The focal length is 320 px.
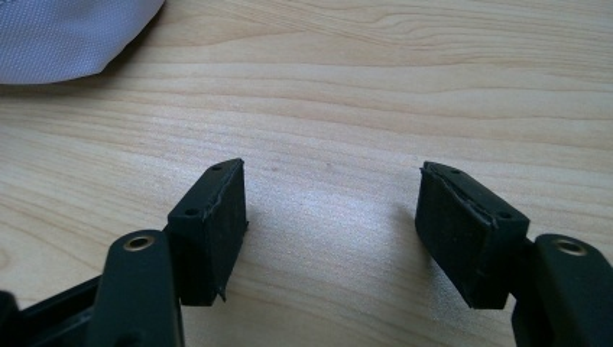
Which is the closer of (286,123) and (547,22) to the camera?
(286,123)

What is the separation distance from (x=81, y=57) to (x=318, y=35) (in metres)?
0.102

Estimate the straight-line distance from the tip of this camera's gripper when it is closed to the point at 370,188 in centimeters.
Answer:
1.5

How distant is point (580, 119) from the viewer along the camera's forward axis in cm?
13.0

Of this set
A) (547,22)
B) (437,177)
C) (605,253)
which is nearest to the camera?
(437,177)

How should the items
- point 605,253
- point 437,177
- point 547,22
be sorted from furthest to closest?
point 547,22 → point 605,253 → point 437,177

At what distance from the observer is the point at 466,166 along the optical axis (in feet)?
0.388

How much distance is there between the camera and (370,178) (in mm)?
116

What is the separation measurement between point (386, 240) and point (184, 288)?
64 mm

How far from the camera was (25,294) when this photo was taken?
3.76 inches

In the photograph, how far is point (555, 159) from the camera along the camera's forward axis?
120 millimetres

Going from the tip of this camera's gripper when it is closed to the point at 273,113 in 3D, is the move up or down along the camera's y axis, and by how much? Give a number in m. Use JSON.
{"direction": "up", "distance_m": 0.031}

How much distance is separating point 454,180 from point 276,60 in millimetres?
101

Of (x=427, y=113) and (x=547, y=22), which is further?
(x=547, y=22)

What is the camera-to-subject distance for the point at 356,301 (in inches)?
3.74

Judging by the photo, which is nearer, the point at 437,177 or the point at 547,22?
the point at 437,177

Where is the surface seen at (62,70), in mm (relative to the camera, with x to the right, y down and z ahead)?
(-95, -40, 121)

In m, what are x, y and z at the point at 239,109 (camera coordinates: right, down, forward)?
(-0.028, -0.027, 0.132)

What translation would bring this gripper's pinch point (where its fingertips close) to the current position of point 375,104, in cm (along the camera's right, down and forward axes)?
(2.0, -3.6, 2.1)

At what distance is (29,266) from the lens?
0.100 meters

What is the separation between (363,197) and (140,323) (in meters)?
0.081

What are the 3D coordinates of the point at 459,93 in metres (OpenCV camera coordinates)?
(0.067, -0.035, 0.137)

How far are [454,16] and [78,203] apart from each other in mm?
191

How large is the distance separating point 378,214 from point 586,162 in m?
0.085

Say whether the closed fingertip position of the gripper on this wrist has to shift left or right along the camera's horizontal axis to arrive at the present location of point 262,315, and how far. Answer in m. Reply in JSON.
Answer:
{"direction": "left", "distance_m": 0.022}

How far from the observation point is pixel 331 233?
0.106 meters

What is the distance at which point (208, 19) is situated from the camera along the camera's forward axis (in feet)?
0.528
